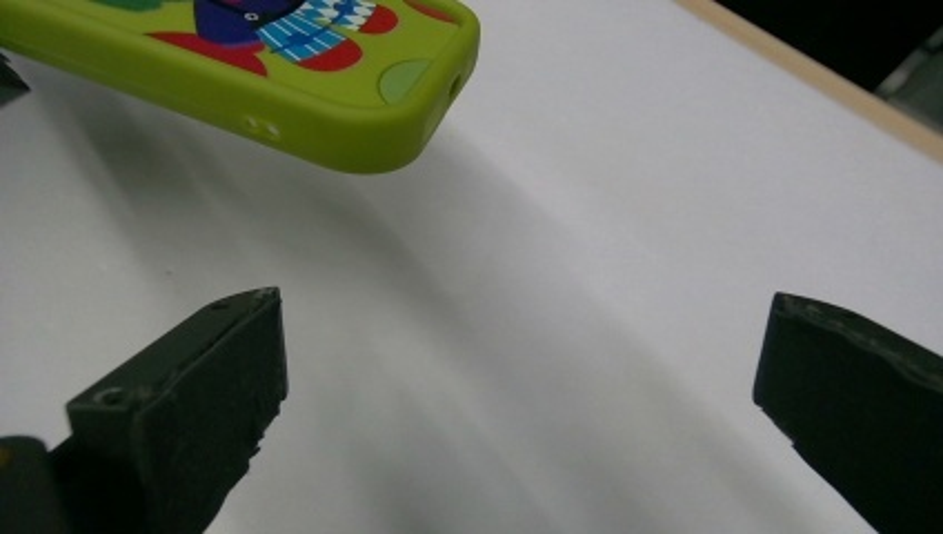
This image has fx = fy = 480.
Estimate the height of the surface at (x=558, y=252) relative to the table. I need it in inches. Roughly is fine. 0
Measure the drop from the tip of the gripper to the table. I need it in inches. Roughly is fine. 2
